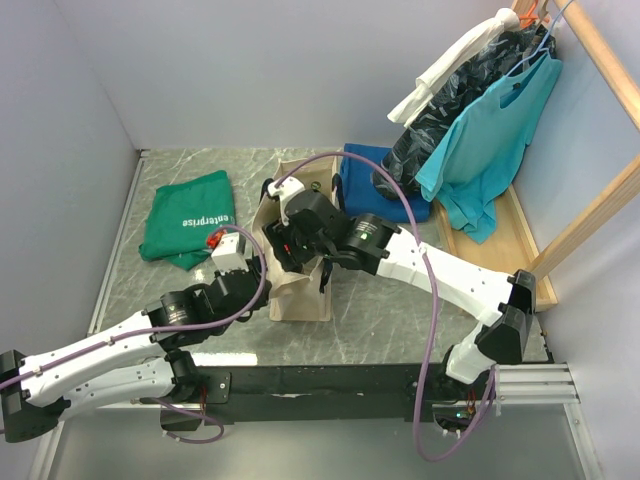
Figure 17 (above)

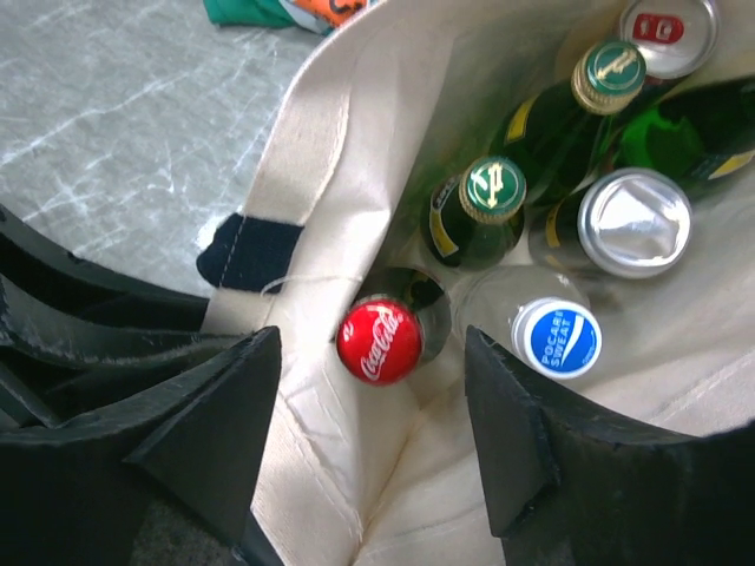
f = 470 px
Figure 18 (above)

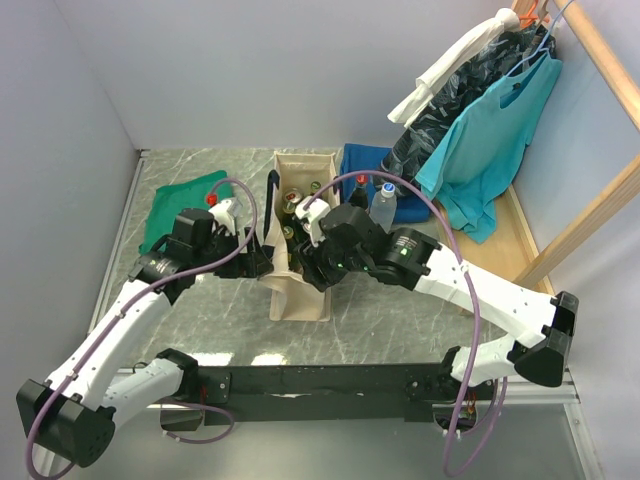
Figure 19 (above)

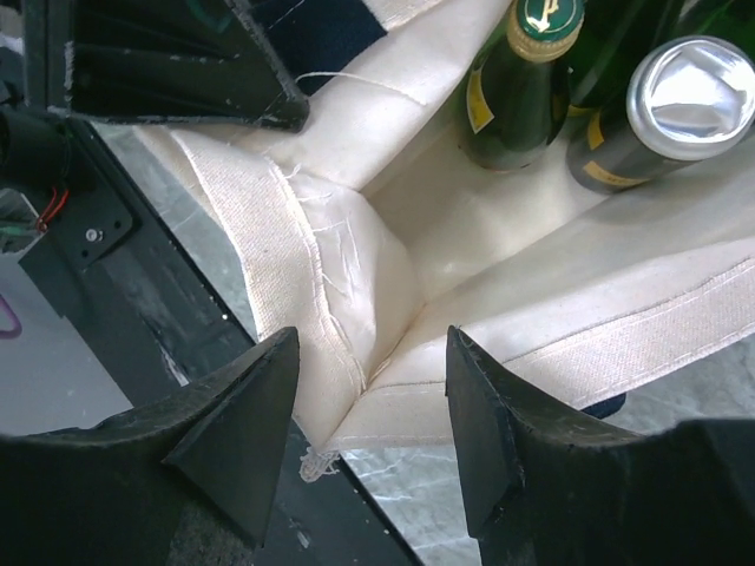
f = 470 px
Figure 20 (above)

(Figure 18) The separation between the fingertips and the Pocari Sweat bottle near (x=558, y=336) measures 7.5 cm.
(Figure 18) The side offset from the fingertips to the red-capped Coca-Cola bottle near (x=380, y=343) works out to 0.4 cm right.
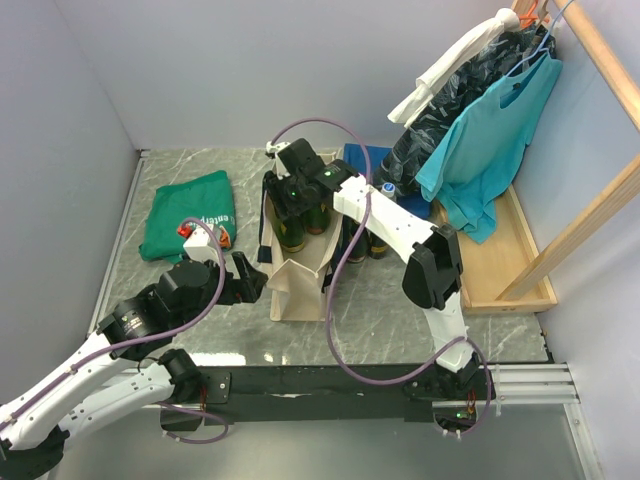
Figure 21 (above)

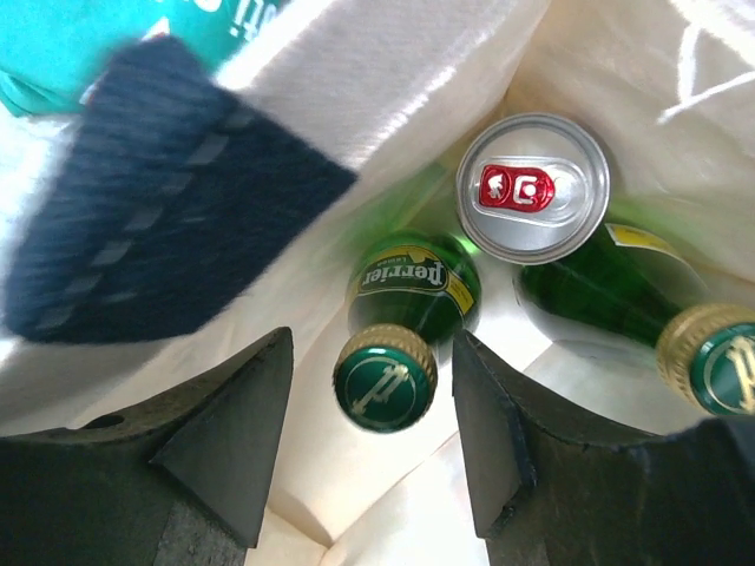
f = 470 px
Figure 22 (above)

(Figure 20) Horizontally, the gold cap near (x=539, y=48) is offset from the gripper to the right.
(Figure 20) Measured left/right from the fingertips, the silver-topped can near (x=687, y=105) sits 14.0 cm right.
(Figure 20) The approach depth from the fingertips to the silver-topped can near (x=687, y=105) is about 11.3 cm.
